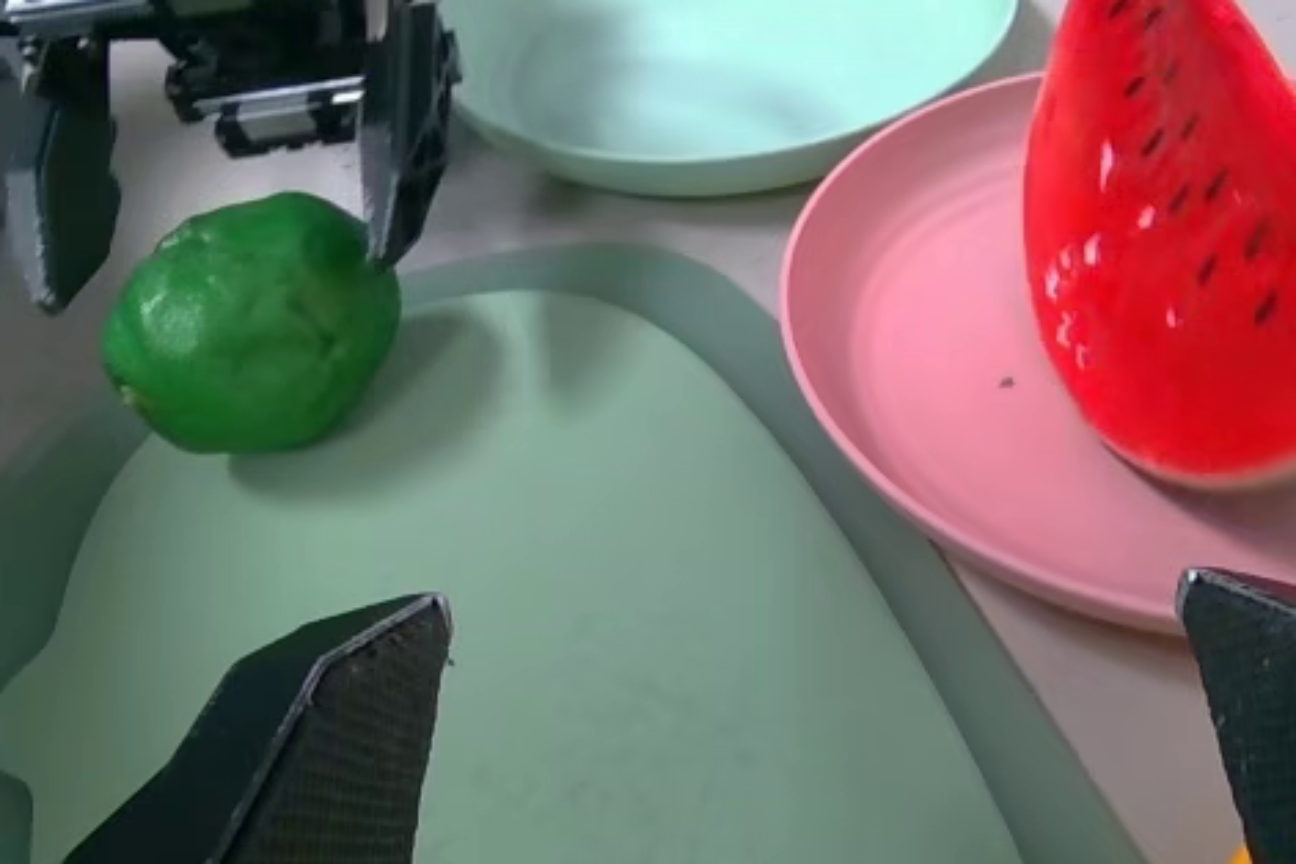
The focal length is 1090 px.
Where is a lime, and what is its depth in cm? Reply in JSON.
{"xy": [257, 328], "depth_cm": 24.5}
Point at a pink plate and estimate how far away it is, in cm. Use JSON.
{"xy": [950, 367], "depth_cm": 26.8}
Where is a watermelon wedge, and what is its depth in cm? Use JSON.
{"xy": [1234, 246], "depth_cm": 20.6}
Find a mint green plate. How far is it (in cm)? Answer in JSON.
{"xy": [727, 26], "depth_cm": 38.2}
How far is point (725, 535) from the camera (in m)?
0.243
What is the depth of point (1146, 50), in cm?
23.5
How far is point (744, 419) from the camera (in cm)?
26.3
